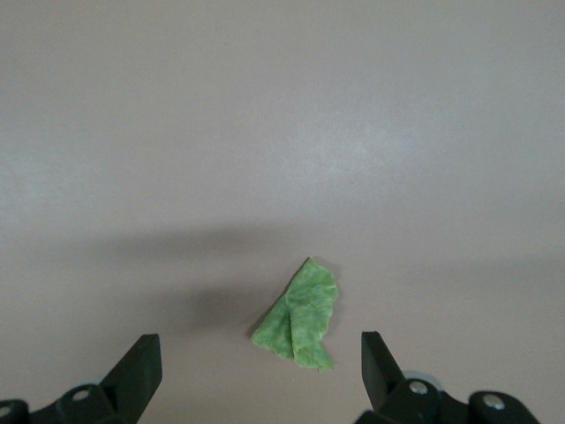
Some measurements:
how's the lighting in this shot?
it's fairly dim and soft, with a faint glare on the surface and some blurry shadows.

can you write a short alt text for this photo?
a crinkled green leafy piece lies on a plain greyish surface between two black gripper fingers.

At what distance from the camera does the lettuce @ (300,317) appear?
36.1 centimetres.

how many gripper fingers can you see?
two

